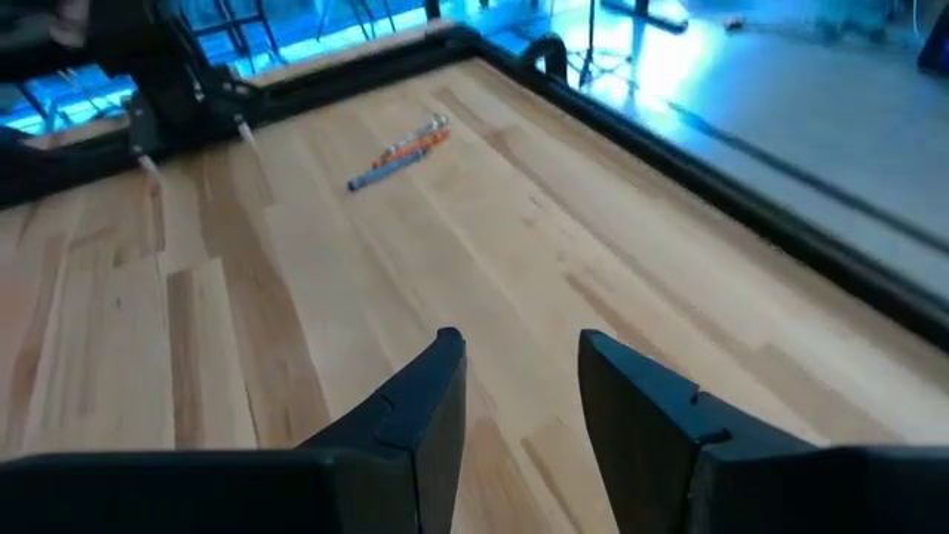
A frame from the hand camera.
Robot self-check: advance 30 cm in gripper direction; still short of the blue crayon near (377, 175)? Yes.
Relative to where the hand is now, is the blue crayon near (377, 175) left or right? left
